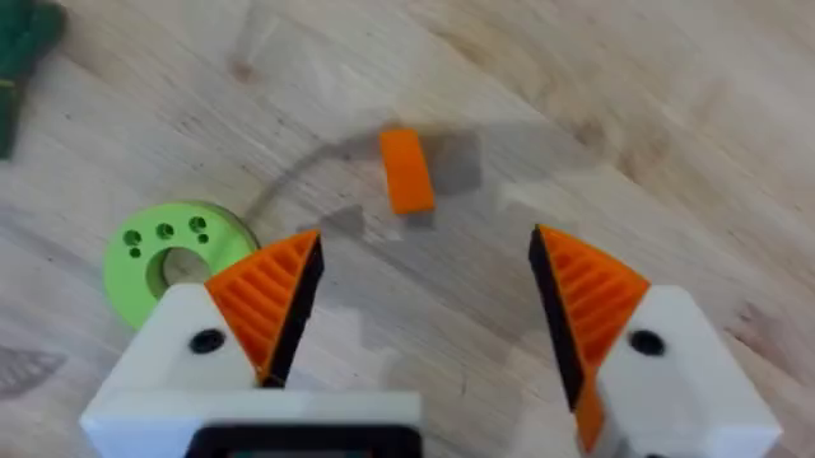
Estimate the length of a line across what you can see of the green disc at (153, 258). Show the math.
Real size ≈ 8.5 cm
Opposite edges: (107, 290), (225, 211)
Size in pixels = √((225 − 107)² + (290 − 211)²) = 142 px
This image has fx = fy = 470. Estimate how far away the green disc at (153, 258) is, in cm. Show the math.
Distance = focal length × real size / size in pixels = 470 × 8.5 / 142 = 28.1 cm
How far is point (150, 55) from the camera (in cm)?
28.1
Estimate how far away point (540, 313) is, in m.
0.322
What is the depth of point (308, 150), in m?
0.295
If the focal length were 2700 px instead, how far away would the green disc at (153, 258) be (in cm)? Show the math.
Distance = focal length × real size / size in pixels = 2700 × 8.5 / 142 = 161.6 cm
